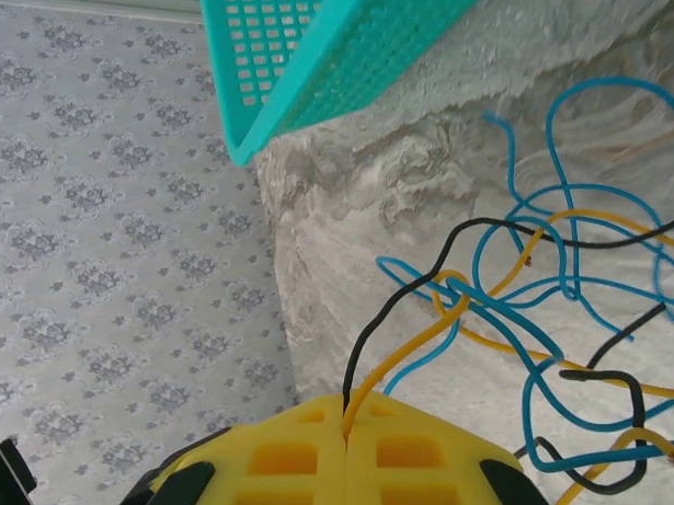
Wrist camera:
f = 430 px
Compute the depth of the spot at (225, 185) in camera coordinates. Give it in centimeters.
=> 66 centimeters.
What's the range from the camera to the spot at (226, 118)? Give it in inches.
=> 12 inches.
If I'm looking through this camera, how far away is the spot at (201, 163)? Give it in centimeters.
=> 65 centimeters.
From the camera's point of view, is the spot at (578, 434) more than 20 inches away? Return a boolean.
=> False
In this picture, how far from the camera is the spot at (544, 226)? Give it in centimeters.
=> 20 centimeters.
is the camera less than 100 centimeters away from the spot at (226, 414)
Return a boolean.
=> True
